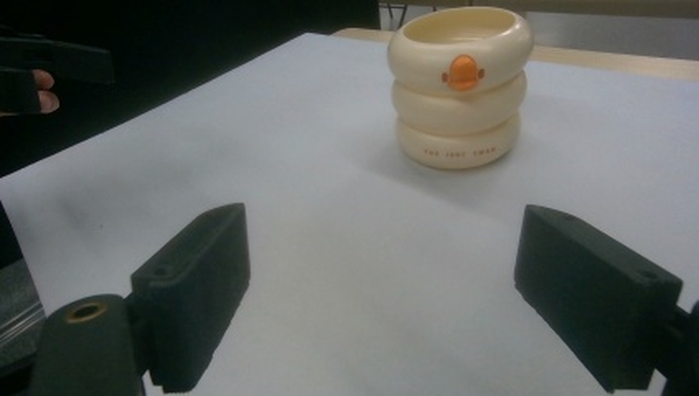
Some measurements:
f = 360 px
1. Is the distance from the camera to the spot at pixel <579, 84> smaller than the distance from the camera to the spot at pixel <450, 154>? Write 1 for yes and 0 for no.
0
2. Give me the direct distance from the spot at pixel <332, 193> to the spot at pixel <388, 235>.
Around 6.8 centimeters
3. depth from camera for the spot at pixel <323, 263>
Around 24.5 centimeters
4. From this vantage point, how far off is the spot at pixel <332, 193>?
Around 30.0 centimeters
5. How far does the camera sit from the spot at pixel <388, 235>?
Around 25.5 centimeters
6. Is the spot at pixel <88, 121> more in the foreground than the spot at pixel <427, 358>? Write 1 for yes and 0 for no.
0
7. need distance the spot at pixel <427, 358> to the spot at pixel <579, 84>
Around 32.6 centimeters
